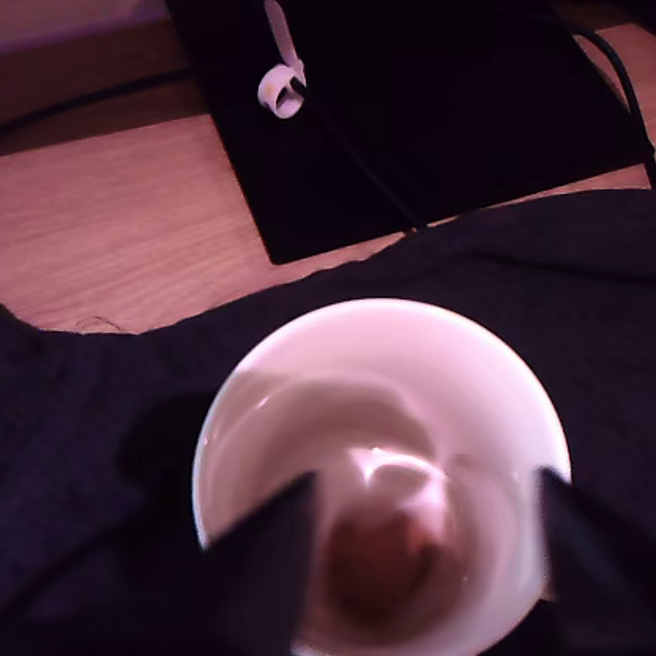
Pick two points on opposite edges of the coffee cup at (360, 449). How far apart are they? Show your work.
Physical span ≈ 8.1 cm
Endpoints: (268, 336), (510, 631)
Span in pixels = √((510 − 268)² + (631 − 336)²) = 382 px
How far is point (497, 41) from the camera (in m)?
0.343
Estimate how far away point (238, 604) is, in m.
0.088
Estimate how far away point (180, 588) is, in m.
0.087
